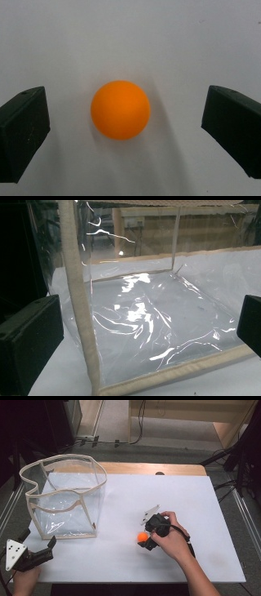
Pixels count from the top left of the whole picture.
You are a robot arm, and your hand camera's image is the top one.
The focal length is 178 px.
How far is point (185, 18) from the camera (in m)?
0.154
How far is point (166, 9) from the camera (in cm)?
15.6
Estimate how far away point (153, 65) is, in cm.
14.8
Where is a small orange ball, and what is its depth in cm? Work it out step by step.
Pixel: (121, 109)
Endpoints: (120, 80), (120, 140)
Apparent size = 140 − 80 = 60 px
Real size ≈ 3.9 cm
Distance from the camera = focal length × real size ÷ apparent size = 178 × 3.9 ÷ 60 = 11.6 cm
